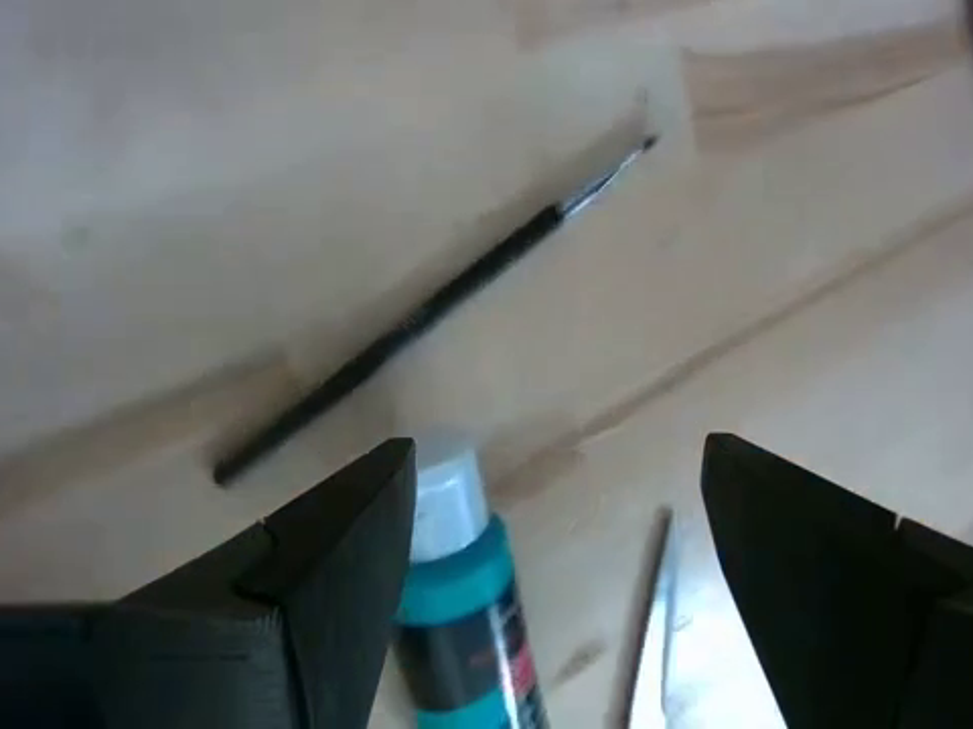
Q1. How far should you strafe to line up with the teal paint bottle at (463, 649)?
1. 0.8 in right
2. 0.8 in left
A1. 2

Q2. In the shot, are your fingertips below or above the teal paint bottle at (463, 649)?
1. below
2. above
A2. 2

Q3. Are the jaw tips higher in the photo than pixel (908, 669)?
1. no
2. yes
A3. 2

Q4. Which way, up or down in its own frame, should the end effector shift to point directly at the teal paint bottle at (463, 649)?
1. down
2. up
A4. 1

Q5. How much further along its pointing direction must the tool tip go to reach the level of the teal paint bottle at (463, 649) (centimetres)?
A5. 1.4 cm

